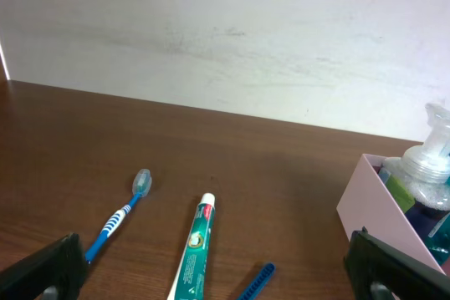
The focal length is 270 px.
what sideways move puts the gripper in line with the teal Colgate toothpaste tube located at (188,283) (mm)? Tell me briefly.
From here, 26 mm left.
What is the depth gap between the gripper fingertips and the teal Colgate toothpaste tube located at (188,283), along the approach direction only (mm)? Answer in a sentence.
I'd say 96 mm.
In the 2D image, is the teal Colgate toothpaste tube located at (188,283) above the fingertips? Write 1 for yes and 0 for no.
0.
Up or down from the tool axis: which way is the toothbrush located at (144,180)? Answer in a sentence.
You'd move down.
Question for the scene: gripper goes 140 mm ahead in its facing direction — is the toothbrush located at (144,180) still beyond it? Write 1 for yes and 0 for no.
1
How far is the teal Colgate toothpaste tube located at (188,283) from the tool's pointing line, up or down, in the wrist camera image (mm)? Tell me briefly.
Looks like 144 mm down.
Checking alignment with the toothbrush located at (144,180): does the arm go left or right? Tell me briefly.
Easy: left.
